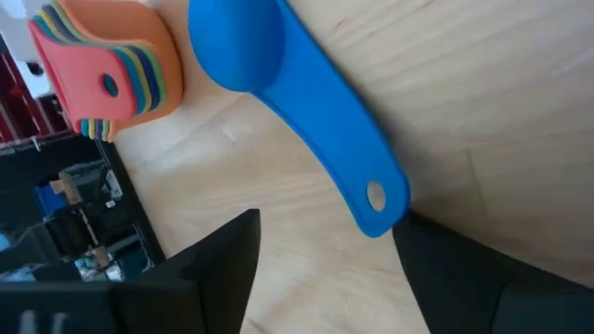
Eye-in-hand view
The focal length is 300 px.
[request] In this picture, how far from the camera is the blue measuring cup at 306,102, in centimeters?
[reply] It's about 10.4 centimeters away.
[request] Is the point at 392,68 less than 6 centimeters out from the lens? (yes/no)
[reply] no
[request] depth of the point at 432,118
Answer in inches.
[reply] 3.0 inches or so.
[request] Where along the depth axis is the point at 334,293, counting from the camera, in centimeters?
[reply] 13.3 centimeters from the camera.
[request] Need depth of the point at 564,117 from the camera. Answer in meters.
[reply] Looks like 0.058 meters.
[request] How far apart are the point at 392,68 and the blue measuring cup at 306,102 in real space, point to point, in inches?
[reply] My estimate is 1.3 inches.
